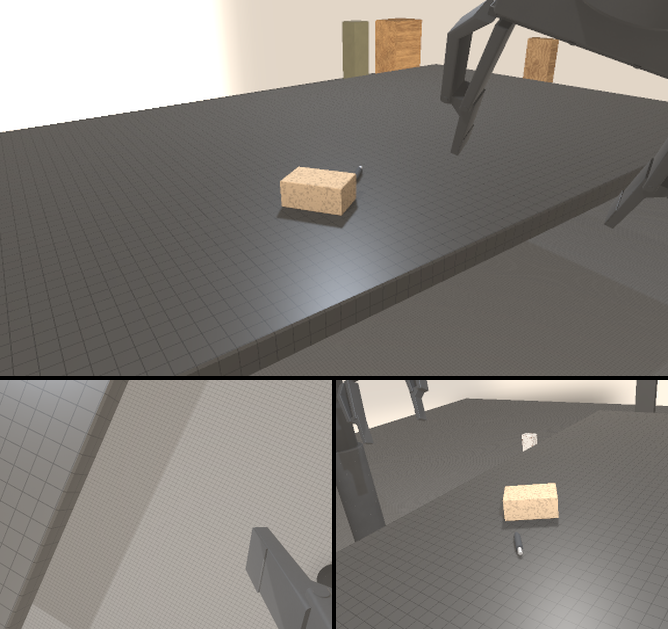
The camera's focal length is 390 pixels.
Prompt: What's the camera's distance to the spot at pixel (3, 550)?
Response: About 11.7 inches.

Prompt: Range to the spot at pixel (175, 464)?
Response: About 46.1 inches.

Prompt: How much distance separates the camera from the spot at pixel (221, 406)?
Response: About 44.9 inches.

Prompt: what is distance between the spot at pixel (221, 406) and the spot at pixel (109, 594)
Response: About 25.7 inches.

